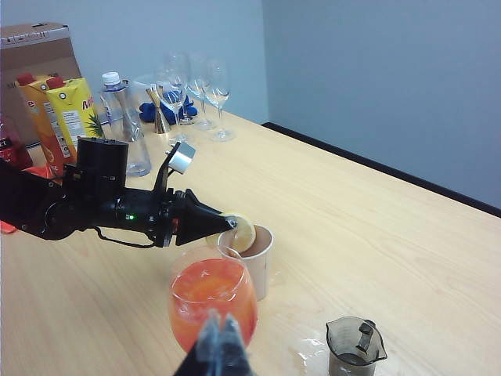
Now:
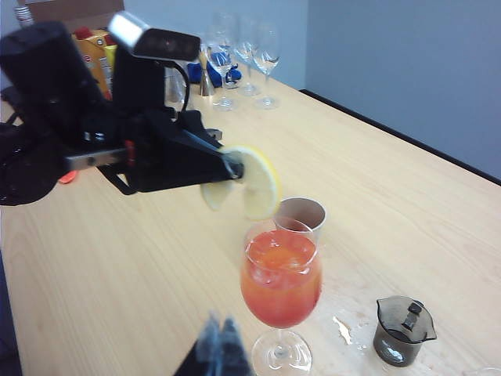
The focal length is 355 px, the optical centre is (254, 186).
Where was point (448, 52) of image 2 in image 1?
[396, 78]
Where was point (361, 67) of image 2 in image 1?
[319, 98]
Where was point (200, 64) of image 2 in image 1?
[153, 103]
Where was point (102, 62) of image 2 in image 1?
[46, 106]
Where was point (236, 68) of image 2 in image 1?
[192, 105]
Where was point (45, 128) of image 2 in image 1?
moved
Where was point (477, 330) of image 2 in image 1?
[434, 344]
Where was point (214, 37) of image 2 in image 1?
[165, 77]
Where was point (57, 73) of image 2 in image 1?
moved
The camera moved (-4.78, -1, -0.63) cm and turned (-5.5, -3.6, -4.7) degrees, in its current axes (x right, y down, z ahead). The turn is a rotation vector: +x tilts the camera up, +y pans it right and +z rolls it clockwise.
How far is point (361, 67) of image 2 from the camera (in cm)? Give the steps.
Same point in image 1: (319, 98)
Lens distortion: small
Corrected for the turn = (319, 98) rotated by (5.5, 3.6, 4.7) degrees = (353, 66)
Parallax in x = 353 - 361 = -8 px, too small to triangulate
Depth ~ 230.4 cm
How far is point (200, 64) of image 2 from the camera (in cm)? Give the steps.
Same point in image 1: (153, 103)
Lens distortion: small
Corrected for the turn = (153, 103) rotated by (5.5, 3.6, 4.7) degrees = (183, 60)
Parallax in x = 183 - 200 = -17 px
Pixels from centre = 183 - 254 = -71 px
Depth = (focal length * move right - pixels from centre * move ahead) / parallax = (355 * (-4.78) - (-71) * (-0.63)) / (-17) = (-1696.9 - 44.73) / (-17) = -1741.63 / (-17) = 102.4 cm
